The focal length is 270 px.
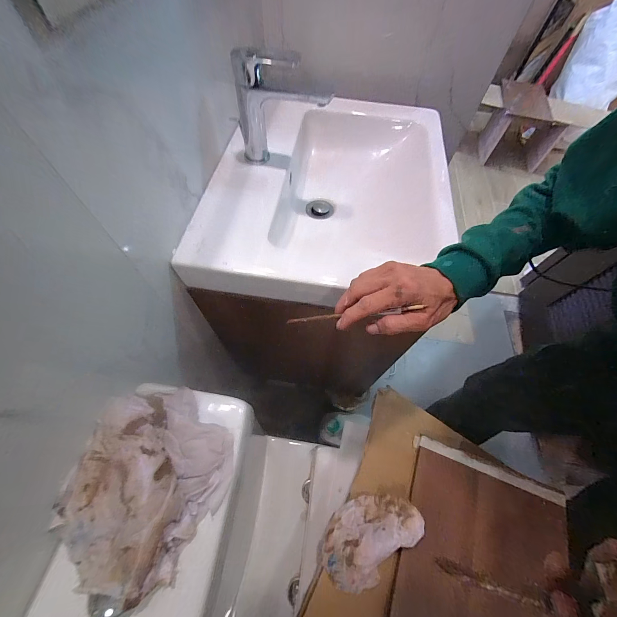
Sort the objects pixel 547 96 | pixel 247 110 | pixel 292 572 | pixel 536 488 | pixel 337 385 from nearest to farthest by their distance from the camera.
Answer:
pixel 247 110 → pixel 536 488 → pixel 292 572 → pixel 337 385 → pixel 547 96

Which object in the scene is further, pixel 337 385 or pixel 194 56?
pixel 337 385

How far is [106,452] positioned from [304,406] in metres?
0.682

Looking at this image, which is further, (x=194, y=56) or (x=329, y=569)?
(x=194, y=56)

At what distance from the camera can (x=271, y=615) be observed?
55.0 cm

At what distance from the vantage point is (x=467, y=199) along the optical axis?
1.890 m

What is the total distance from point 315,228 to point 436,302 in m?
0.361

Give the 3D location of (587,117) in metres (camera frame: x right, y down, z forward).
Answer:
(1.826, -1.251, 1.779)

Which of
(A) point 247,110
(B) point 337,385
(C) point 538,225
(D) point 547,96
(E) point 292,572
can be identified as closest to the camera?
(C) point 538,225

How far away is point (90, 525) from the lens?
27.2cm

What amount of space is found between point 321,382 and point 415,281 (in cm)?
70.2

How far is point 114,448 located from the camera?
0.290 metres

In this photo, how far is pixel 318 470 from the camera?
64.4cm

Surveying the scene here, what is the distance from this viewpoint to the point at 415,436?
0.600m

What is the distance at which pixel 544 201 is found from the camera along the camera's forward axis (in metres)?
0.312

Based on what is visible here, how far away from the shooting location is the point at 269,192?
502mm

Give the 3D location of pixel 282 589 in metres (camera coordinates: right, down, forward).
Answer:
(-0.055, 0.588, 0.568)

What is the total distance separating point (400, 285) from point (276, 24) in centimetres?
81.0

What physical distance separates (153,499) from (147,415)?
0.266 ft

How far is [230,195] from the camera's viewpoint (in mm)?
477

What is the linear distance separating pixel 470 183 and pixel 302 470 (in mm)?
2133

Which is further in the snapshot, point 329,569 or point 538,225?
point 329,569

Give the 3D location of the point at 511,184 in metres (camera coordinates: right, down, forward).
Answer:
(1.420, -0.865, 1.902)
